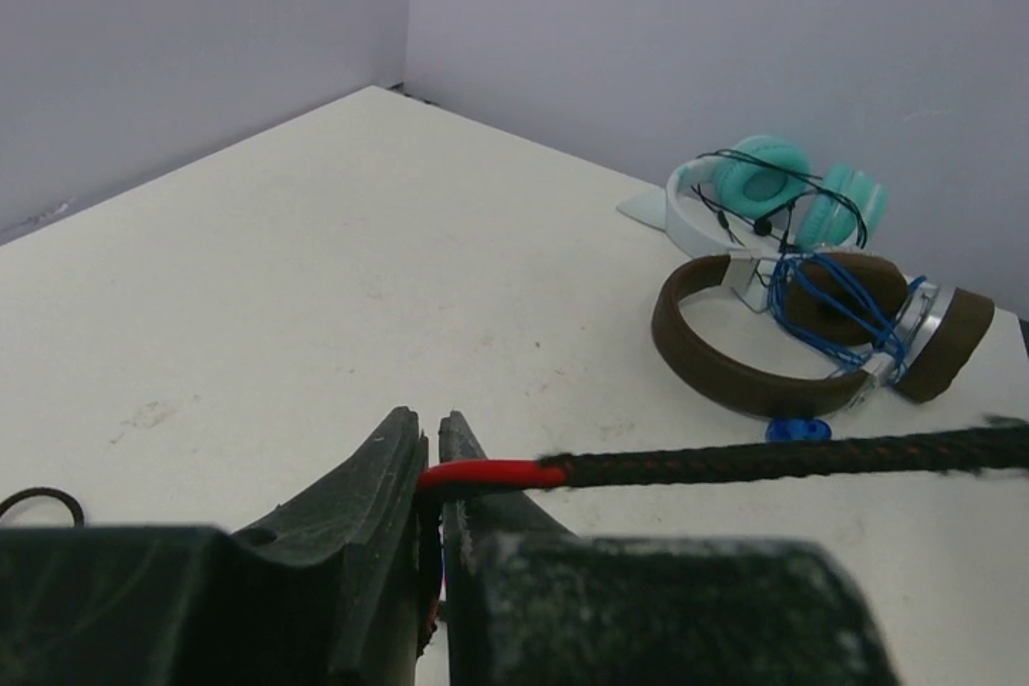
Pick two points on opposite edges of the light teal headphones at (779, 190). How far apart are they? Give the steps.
Physical size ≈ 15.4 cm
Opposite edges: (714, 164), (873, 228)
Apparent size = √((873 − 714)² + (228 − 164)²) = 171 px
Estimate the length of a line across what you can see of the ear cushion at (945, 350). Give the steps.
Physical size ≈ 8.0 cm
Opposite edges: (915, 400), (979, 296)
Apparent size = √((979 − 915)² + (400 − 296)²) = 122 px
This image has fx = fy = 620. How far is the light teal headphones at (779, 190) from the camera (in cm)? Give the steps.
Distance = focal length × physical size / apparent size = 620 × 15.4 / 171 = 55.8 cm
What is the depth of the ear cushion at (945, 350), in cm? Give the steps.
Distance = focal length × physical size / apparent size = 620 × 8.0 / 122 = 40.7 cm
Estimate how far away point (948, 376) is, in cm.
41.1
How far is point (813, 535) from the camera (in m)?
0.345
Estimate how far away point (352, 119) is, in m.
0.674
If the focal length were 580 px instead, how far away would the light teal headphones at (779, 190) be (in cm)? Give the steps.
Distance = focal length × physical size / apparent size = 580 × 15.4 / 171 = 52.2 cm
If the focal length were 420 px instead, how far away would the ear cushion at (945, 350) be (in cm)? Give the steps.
Distance = focal length × physical size / apparent size = 420 × 8.0 / 122 = 27.5 cm
